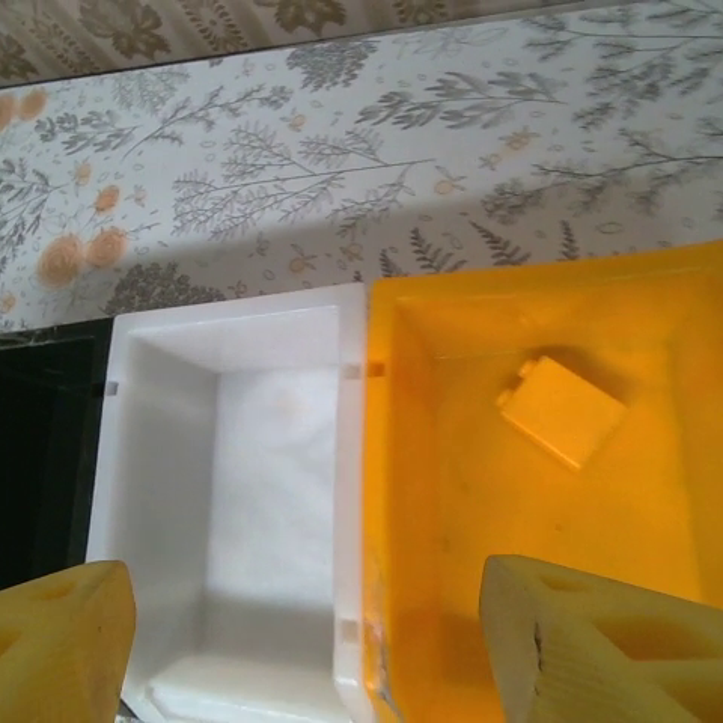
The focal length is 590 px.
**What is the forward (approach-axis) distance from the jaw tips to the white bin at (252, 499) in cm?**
18 cm

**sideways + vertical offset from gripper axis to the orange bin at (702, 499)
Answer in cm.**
Right: 15 cm, down: 6 cm

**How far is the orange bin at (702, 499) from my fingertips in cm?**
19 cm

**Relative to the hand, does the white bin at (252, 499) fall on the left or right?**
Left

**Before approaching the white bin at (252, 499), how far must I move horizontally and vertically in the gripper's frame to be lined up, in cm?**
Left: 2 cm, down: 12 cm

